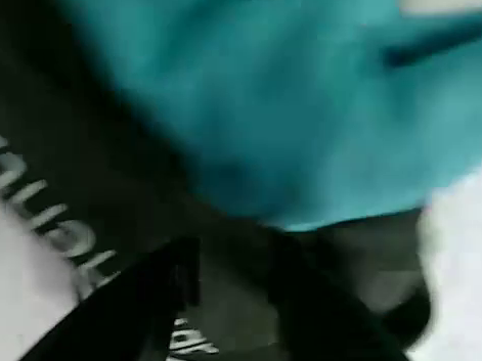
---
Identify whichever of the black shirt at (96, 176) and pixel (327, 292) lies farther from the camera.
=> the black shirt at (96, 176)
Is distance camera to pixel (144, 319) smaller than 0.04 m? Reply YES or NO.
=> NO
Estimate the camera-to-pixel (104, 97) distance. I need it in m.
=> about 0.155 m
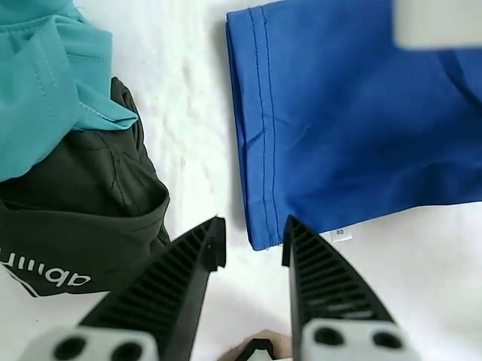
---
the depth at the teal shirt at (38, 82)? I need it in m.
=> about 0.161 m
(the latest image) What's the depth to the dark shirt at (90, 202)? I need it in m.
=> about 0.212 m
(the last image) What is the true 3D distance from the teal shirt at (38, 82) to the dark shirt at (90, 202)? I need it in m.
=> about 0.079 m
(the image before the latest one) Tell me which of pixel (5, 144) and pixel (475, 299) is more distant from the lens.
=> pixel (475, 299)
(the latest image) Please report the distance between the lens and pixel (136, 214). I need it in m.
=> about 0.208 m
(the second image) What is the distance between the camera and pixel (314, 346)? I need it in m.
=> about 0.071 m
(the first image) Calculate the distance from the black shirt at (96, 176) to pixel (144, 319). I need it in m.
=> about 0.080 m
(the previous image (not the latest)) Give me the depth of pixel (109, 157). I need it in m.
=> about 0.163 m
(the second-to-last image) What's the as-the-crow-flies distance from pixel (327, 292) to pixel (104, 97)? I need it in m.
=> about 0.097 m
